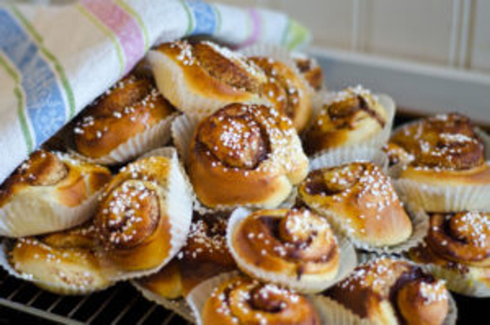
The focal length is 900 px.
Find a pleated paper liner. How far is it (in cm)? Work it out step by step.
Pixel: (173, 213)
Edges: (140, 277), (176, 151)
Size in the image = √((176 − 140)² + (277 − 151)²) = 131 px
Actual size ≈ 8.3 cm
Distance = focal length × actual size ÷ size in the image = 900 × 8.3 ÷ 131 = 57.0 cm
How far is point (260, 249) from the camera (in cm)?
52.6
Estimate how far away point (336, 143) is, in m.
0.638
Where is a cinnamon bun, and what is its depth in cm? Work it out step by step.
Pixel: (144, 216)
Edges: (123, 278), (163, 156)
Size in the image = √((163 − 123)² + (278 − 156)²) = 128 px
Actual size ≈ 8.0 cm
Distance = focal length × actual size ÷ size in the image = 900 × 8.0 ÷ 128 = 56.2 cm
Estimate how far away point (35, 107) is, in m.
0.608
